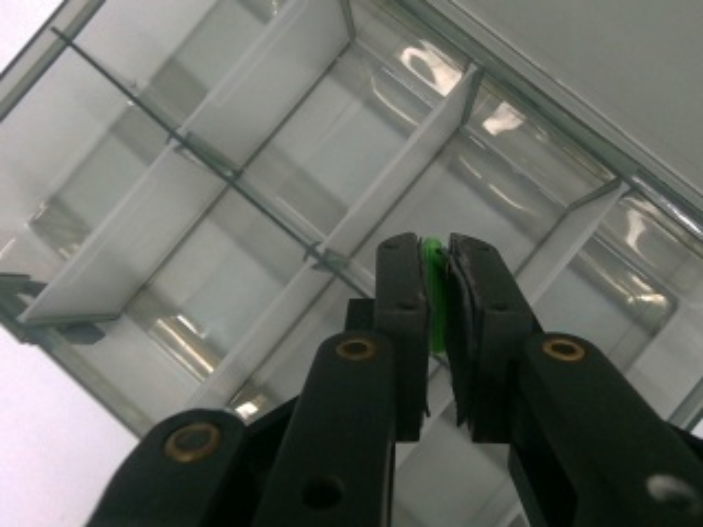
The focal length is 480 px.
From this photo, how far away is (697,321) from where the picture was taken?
0.14 metres

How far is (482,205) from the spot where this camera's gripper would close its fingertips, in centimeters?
5.8

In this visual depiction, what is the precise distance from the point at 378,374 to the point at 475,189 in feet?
0.35

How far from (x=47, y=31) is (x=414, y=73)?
107 millimetres

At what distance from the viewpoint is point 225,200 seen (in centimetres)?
16.7

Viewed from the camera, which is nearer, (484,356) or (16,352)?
(484,356)

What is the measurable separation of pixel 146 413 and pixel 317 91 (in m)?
0.12

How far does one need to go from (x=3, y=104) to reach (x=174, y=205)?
50mm

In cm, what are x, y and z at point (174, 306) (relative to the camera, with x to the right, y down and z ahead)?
(-6.0, 1.5, 16.8)

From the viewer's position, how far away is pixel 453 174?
0.16m

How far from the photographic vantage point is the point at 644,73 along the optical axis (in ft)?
0.49

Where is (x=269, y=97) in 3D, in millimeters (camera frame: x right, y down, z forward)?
(-25, -50, 147)

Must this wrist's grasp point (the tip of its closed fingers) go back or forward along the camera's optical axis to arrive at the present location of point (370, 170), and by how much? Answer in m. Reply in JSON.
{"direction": "forward", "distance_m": 0.051}

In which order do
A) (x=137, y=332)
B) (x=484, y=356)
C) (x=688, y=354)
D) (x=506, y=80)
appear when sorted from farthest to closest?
1. (x=137, y=332)
2. (x=688, y=354)
3. (x=506, y=80)
4. (x=484, y=356)

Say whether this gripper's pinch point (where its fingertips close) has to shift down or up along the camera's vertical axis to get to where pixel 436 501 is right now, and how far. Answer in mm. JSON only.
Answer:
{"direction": "down", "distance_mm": 71}

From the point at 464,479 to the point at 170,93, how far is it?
165mm

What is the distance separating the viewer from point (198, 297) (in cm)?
16.7

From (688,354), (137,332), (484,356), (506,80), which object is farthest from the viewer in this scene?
(137,332)

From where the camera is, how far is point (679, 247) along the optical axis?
0.15m

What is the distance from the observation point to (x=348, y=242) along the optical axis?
0.14 meters

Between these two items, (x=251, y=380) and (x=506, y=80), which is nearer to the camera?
(x=506, y=80)

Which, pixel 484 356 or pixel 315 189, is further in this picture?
pixel 315 189

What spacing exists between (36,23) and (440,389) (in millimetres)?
194

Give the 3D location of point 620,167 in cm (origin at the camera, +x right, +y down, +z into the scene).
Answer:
(6.7, -2.4, 11.3)

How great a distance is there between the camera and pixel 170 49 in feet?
0.57

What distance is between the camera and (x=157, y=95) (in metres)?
0.17

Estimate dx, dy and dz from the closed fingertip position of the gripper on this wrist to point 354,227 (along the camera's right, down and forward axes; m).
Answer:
(-0.018, -0.017, 0.022)
